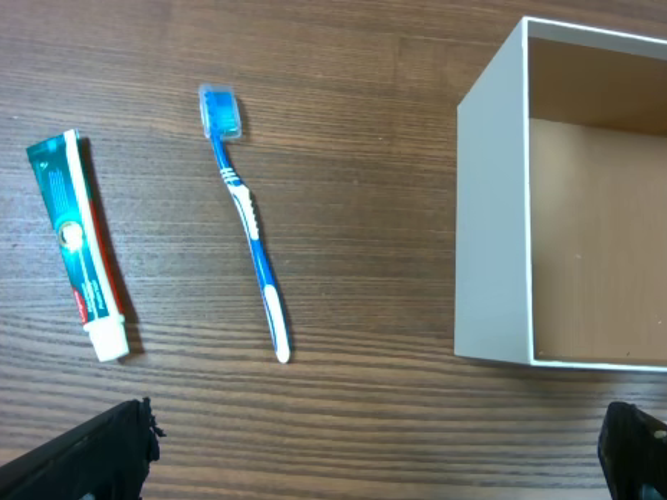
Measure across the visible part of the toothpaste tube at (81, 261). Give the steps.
Actual span ≈ 14.1 cm
Endpoints: (51, 139), (105, 359)
Span in the image = sqrt((105 - 51)^2 + (359 - 139)^2) = 227 px
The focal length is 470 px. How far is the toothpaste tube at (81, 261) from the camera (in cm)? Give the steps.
Depth = focal length * actual span / span in the image = 470 * 14.1 / 227 = 29.2 cm
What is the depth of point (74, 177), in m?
0.282
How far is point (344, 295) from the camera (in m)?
0.310
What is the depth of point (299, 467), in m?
0.288
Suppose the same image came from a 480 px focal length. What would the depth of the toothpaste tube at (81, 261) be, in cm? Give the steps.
Depth = focal length * actual span / span in the image = 480 * 14.1 / 227 = 29.8 cm
